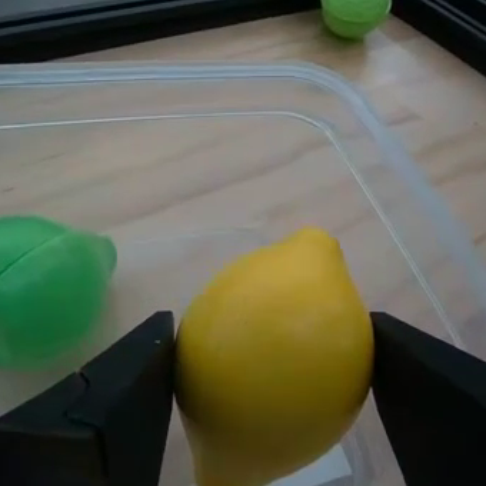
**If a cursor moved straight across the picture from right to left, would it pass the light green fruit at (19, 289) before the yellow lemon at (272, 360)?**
no

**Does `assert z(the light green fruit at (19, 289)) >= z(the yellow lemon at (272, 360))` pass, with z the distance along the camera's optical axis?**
yes

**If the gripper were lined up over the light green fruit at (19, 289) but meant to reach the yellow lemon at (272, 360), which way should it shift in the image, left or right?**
right

